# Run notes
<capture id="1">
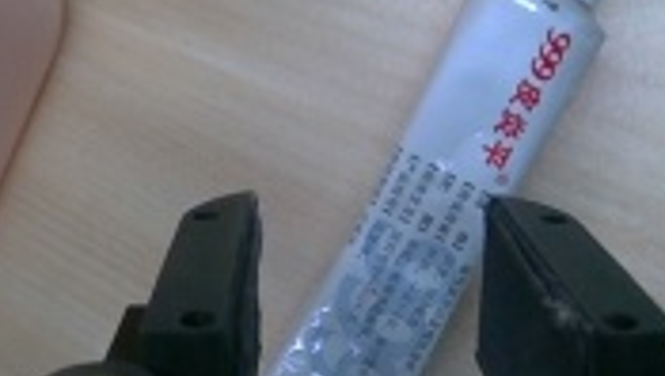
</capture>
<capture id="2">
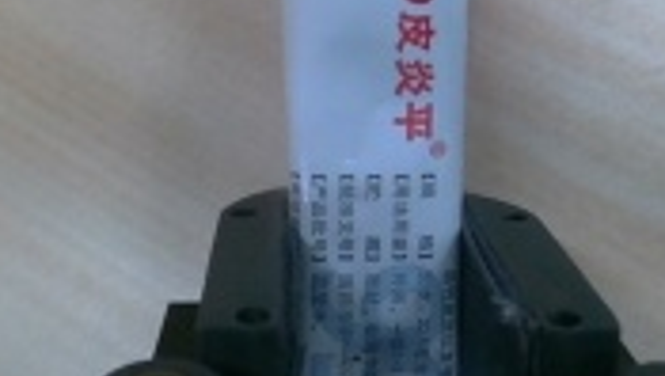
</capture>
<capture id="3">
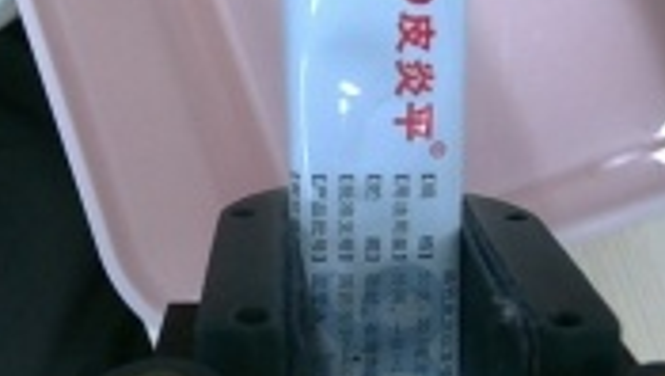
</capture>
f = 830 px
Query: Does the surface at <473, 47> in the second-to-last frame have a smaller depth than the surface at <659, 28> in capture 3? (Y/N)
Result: Y
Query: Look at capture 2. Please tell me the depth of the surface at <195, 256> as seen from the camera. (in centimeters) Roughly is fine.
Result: 13 centimeters
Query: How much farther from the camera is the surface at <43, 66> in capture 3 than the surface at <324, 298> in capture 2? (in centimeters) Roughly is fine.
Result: 6 centimeters
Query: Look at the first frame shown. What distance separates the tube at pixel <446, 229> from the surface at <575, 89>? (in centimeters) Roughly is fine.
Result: 4 centimeters
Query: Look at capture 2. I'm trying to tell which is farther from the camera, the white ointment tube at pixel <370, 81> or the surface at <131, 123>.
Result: the surface at <131, 123>
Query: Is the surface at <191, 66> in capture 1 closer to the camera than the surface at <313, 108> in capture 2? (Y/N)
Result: N
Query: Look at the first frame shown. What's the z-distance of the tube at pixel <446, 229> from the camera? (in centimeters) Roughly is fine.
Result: 11 centimeters
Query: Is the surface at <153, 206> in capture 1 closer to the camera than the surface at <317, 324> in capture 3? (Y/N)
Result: N
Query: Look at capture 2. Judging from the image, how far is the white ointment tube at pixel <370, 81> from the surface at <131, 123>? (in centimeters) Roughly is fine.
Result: 5 centimeters
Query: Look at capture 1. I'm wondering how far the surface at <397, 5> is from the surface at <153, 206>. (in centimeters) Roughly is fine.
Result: 6 centimeters
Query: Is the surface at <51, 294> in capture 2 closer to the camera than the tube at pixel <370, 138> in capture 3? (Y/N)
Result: N
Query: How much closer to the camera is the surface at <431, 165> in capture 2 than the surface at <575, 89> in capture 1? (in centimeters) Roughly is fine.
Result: 4 centimeters
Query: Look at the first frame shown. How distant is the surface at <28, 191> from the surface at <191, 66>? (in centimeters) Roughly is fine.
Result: 4 centimeters
